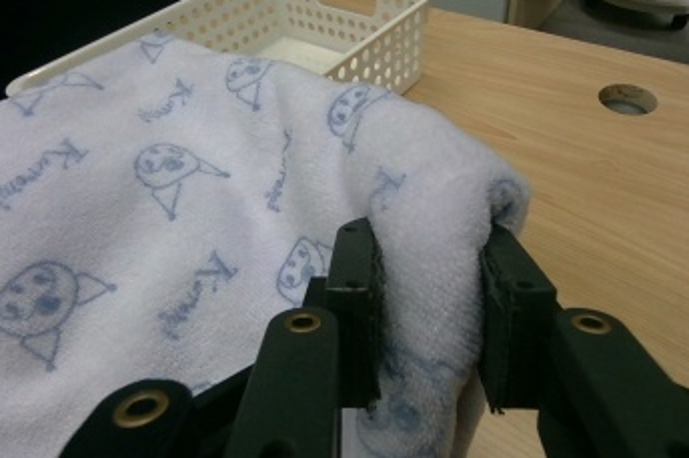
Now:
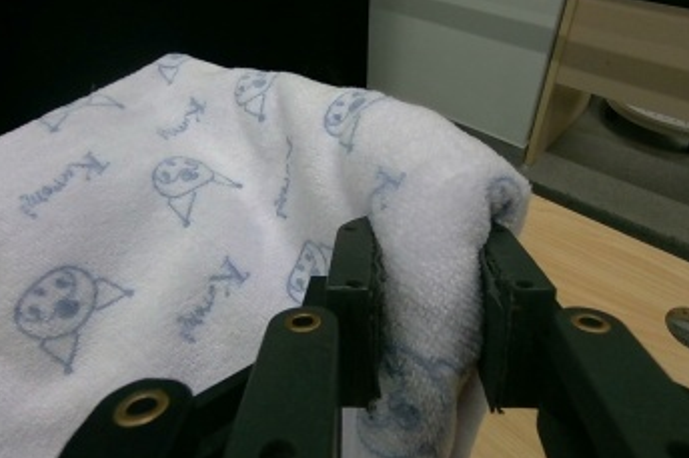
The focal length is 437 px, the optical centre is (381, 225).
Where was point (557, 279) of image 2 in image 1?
[495, 76]
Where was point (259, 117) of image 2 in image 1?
moved
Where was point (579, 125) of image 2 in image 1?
[558, 15]
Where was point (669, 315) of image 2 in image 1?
[602, 90]
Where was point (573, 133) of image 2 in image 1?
[552, 23]
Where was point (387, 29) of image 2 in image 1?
out of view
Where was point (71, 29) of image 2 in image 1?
out of view
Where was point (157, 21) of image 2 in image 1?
out of view
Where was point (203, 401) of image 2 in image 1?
on the gripper
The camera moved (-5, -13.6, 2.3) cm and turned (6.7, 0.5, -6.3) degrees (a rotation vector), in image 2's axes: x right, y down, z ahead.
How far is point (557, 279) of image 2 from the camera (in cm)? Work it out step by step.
In image 1: (495, 76)
Lens distortion: small
Without the rotation = (495, 76) rotated by (-6.7, -0.5, 6.3) degrees = (500, 144)
Shift in y = 144 - 279 = -135 px
Pixels from centre = 144 - 225 = -81 px
Depth = (focal length * move down - pixels from centre * move ahead) / shift = (437 * (-13.6) - (-81) * 2.3) / (-135) = (-5943.2 - (-186.3)) / (-135) = -5756.9 / (-135) = 42.6 cm
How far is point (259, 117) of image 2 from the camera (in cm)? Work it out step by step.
In image 1: it moved, so can't triangulate
Depth by eye ~ 15.2 cm
